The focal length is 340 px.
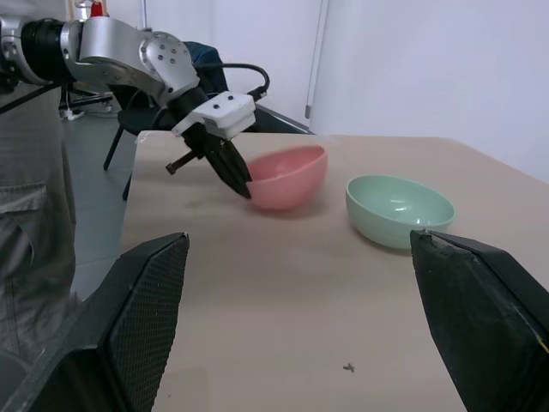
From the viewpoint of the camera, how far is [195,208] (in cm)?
40.9

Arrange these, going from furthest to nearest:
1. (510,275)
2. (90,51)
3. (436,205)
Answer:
(436,205), (90,51), (510,275)

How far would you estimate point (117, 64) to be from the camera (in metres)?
0.322

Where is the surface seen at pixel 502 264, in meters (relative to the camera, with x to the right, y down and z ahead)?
(0.048, 0.012, 0.069)

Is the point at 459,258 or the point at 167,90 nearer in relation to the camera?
the point at 459,258

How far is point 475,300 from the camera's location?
0.225 ft

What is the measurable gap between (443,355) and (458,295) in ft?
0.062

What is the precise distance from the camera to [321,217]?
16.60 inches

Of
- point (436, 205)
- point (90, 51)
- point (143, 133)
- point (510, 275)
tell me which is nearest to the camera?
point (510, 275)

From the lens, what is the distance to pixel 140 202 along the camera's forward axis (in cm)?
41.0

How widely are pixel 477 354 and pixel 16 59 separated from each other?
0.420m

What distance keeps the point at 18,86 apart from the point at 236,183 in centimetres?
25.4

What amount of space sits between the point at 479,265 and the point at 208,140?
0.337 metres

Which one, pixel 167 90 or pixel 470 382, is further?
pixel 167 90

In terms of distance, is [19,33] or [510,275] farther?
[19,33]

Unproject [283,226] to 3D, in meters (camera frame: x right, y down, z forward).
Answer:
(0.016, 0.024, 0.396)

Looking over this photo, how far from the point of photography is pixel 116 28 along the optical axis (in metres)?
0.322

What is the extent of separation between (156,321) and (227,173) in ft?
1.091

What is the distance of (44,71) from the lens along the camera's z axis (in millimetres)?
334

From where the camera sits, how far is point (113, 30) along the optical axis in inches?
12.61

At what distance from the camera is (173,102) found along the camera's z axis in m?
0.361

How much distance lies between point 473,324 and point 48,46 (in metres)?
0.399

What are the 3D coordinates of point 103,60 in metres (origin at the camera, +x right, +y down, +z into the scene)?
(-0.158, -0.138, 0.318)
